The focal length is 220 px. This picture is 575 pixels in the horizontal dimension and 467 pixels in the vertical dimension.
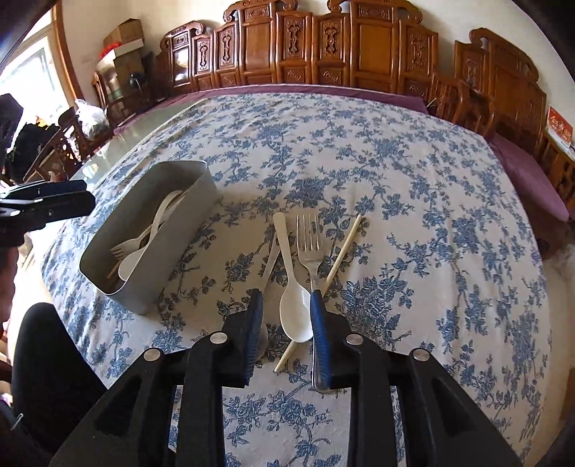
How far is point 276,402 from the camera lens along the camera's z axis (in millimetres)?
150

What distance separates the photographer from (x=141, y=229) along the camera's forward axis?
287 millimetres

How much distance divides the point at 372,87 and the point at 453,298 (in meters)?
1.209

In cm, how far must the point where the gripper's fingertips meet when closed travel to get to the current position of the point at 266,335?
7.8

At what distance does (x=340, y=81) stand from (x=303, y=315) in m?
1.284

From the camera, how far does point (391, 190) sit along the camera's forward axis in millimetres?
284

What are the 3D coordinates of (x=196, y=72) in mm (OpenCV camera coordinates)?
(-681, -1292, 1208)

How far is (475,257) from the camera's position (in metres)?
0.205

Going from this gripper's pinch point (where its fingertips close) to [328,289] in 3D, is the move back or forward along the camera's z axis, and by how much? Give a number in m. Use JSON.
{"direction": "forward", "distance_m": 0.080}

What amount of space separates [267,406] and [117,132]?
73.48 inches

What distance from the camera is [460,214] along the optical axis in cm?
24.7

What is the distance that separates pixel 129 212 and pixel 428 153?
528mm

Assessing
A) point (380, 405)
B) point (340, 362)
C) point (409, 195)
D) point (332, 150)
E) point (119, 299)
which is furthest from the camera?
point (332, 150)

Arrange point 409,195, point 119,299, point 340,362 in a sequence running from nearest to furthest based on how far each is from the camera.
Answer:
1. point 340,362
2. point 119,299
3. point 409,195

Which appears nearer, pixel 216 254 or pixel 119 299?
pixel 119 299

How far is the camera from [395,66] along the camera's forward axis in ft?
2.578

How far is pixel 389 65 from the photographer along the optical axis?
2.609 ft

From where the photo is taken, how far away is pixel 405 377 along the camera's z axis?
0.199 feet

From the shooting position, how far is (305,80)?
41.18 inches

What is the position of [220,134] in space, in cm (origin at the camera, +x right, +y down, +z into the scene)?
(-14.8, -24.1, 44.0)

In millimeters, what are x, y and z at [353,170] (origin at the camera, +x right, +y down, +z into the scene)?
(103, -110, 316)

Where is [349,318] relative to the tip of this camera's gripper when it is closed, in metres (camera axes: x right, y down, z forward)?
(0.057, 0.033, 0.059)

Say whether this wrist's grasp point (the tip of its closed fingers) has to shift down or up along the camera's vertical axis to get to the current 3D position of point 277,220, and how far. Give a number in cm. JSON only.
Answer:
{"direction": "up", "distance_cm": 6.3}

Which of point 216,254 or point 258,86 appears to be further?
point 258,86

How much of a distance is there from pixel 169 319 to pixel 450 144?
1.994ft

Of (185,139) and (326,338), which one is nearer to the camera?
(326,338)

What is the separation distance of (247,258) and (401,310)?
0.170 meters
